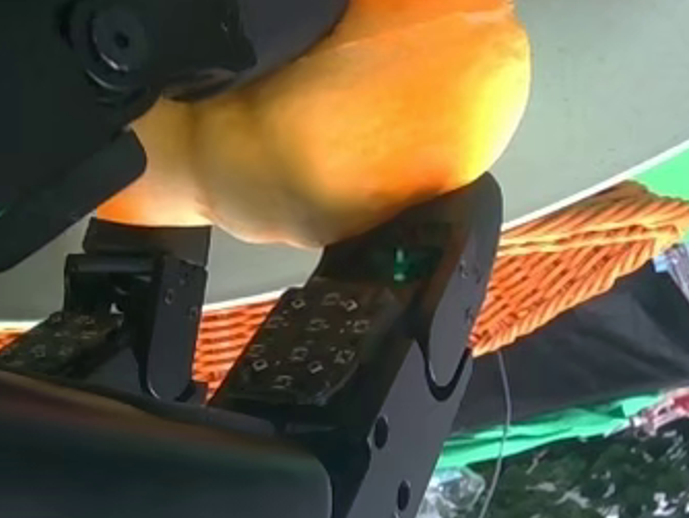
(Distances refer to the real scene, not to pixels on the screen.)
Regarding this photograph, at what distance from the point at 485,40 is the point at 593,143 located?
0.097 m

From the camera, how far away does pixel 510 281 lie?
394 millimetres

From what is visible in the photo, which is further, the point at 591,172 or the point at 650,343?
the point at 650,343

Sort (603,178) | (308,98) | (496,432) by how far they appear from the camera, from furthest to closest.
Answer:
(496,432) → (603,178) → (308,98)

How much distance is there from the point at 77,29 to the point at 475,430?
93.9 centimetres

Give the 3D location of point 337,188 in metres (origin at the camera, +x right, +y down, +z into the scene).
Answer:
(-0.001, -0.010, 0.116)

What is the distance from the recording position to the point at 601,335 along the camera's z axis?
1061 millimetres

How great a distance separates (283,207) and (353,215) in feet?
0.034

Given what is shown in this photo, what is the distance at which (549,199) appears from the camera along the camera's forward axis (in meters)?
0.214

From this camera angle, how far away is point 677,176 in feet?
1.659

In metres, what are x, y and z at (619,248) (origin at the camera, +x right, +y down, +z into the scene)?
(0.113, -0.004, 0.331)

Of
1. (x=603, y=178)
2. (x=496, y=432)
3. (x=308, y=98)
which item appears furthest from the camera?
(x=496, y=432)

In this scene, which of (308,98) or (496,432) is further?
(496,432)

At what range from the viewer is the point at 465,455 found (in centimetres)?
103.8

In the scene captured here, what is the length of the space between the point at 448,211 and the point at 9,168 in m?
0.067

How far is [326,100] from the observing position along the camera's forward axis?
0.367 feet

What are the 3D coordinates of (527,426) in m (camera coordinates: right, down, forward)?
(0.227, 0.208, 1.001)

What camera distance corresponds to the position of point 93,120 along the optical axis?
0.081m

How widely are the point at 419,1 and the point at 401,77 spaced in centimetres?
1.6

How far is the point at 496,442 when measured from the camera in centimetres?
102.5

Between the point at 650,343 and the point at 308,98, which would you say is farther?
the point at 650,343

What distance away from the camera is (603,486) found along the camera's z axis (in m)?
4.256
